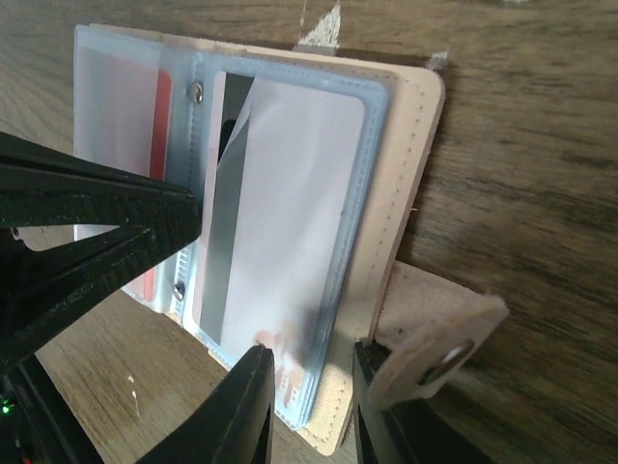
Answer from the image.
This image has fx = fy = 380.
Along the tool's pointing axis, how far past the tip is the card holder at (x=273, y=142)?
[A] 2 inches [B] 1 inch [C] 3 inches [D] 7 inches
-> B
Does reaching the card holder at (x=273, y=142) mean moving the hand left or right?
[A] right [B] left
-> B
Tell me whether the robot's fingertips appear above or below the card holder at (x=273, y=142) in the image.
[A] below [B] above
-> A
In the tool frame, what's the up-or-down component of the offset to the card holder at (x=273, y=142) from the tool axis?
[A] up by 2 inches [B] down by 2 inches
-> A
